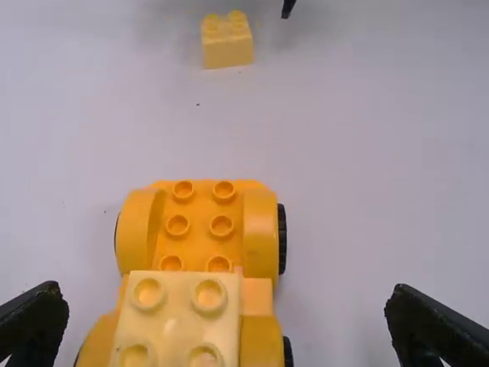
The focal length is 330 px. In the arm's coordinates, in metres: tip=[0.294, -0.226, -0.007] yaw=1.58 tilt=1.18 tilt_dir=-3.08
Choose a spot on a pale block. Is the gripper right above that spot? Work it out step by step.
Pale block: at (184, 327)
Where the gripper would land: (224, 301)
Offset right in the picture: about -0.009 m
Offset up in the picture: about -0.009 m
Picture right, in the arm's axes = (cos(yaw), sin(yaw)) = (cos(1.58), sin(1.58)) = (-0.009, 1.000)
Picture up, in the arm's axes = (-sin(yaw), cos(yaw)) = (-1.000, -0.009)
Move = offset right * picture right + offset up * picture up = -0.009 * (-0.009, 1.000) + (-0.009) * (-1.000, -0.009) = (0.009, -0.009) m
Target = tip + move = (0.294, -0.226) + (0.009, -0.009) = (0.303, -0.235) m
Distance to move = sqrt(0.009^2 + (-0.009)^2) = 0.013 m
Lined up (within 0.02 m)? 0.013 < 0.02, so yes
